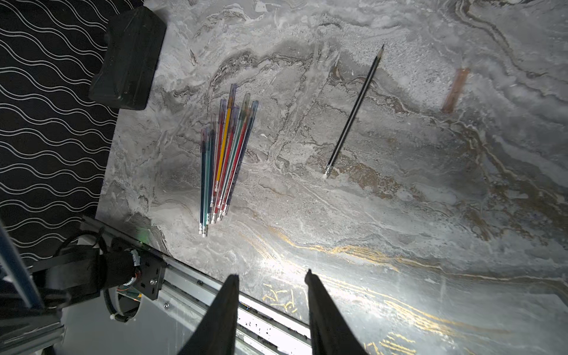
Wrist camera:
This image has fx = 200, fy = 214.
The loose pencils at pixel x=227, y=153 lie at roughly 0.364 meters from the camera.
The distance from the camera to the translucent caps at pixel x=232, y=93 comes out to 0.383 meters.
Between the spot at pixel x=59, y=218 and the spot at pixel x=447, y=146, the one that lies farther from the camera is the spot at pixel x=59, y=218.
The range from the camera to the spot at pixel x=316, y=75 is 0.312 meters.
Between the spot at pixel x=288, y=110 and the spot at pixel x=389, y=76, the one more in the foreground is the spot at pixel x=389, y=76.
